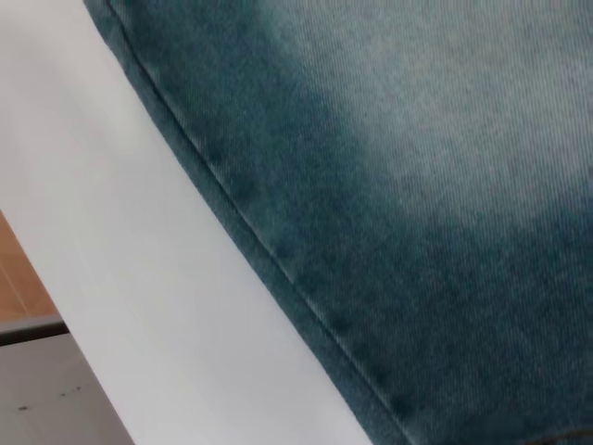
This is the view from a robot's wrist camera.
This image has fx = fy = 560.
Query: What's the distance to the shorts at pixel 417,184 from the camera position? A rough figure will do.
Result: 8 in
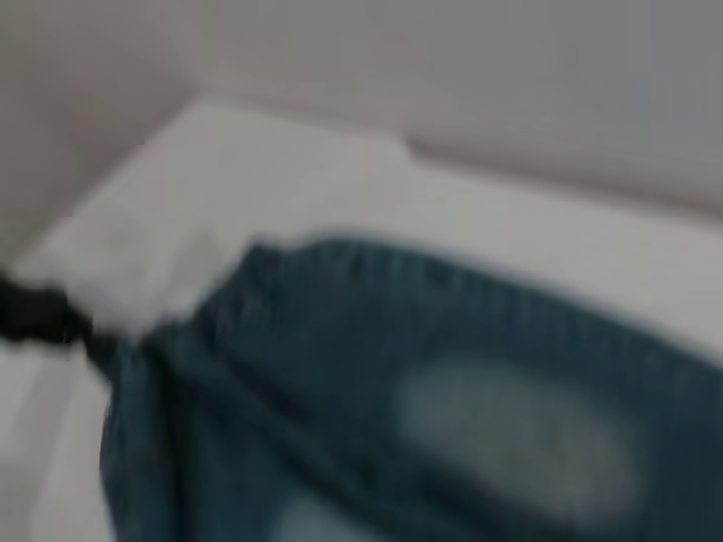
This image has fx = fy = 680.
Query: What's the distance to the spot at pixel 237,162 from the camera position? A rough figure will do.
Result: 25 in
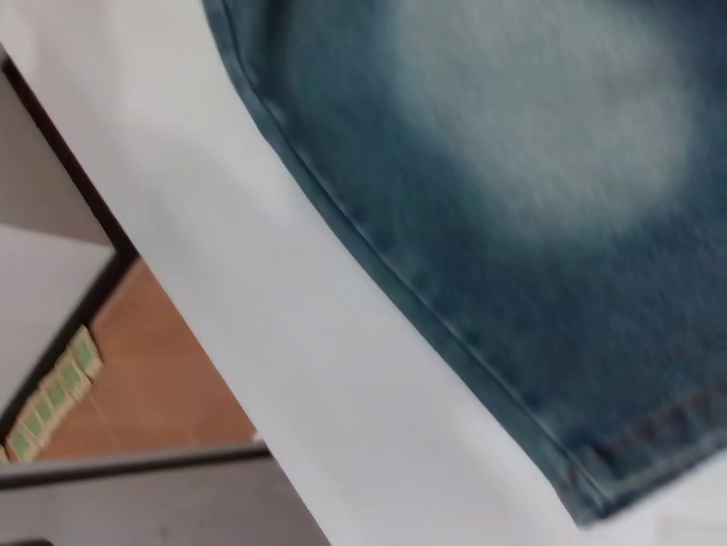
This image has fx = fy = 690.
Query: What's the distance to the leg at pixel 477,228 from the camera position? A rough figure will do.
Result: 11 in
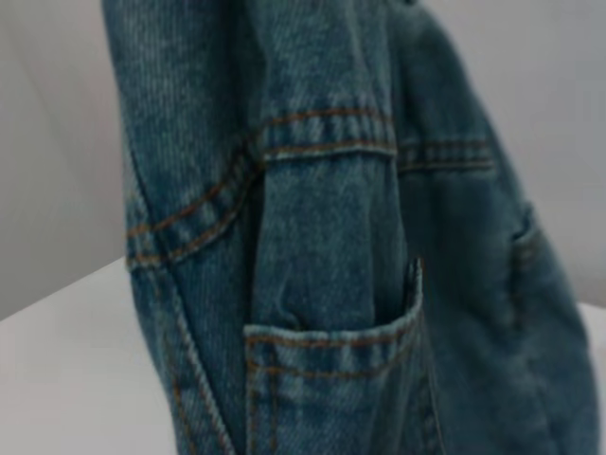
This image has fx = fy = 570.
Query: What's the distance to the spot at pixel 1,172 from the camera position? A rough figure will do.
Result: 29 in
